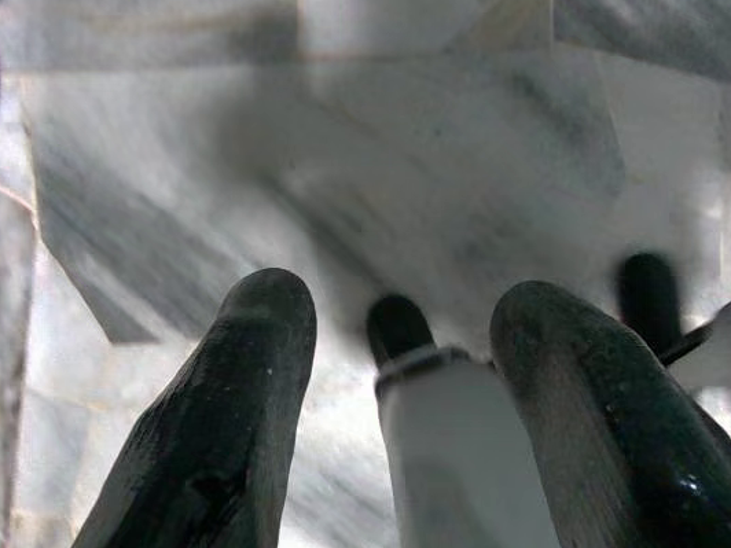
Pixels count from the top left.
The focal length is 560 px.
The spot at column 617, row 203 — depth, in cm? 65.0 centimeters
Give me the direct distance from the spot at column 503, row 92 to the marble floor at column 375, row 158. Give it in cm. 16.8 centimeters
distance camera the spot at column 401, row 65
Give it in cm. 65.0 centimeters
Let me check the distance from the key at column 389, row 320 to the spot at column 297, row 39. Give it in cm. can't see any key
